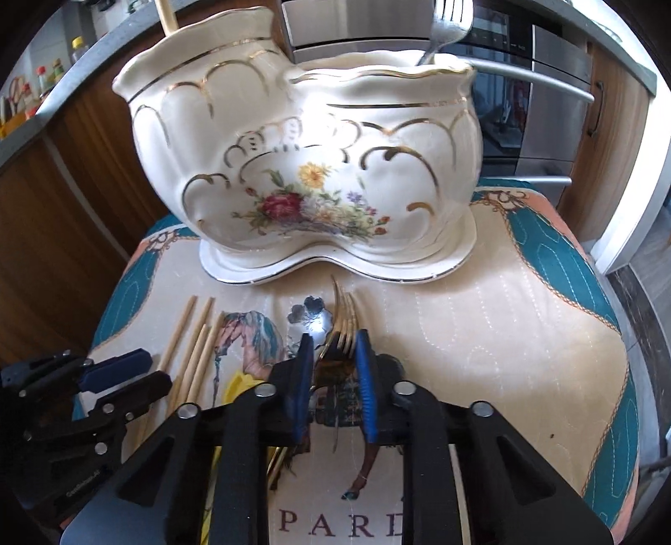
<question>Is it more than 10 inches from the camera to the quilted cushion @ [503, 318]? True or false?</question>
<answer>false</answer>
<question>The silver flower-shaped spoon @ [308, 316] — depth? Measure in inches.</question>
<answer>Roughly 5.6 inches.</answer>
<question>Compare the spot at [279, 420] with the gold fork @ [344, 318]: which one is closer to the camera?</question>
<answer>The spot at [279, 420] is closer to the camera.</answer>
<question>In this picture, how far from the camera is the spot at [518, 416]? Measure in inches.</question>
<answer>It's 3.5 inches away.</answer>
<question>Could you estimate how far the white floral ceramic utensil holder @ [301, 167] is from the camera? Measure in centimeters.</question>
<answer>9.3 centimeters or so.</answer>
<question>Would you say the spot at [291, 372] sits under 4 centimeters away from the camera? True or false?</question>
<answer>false</answer>
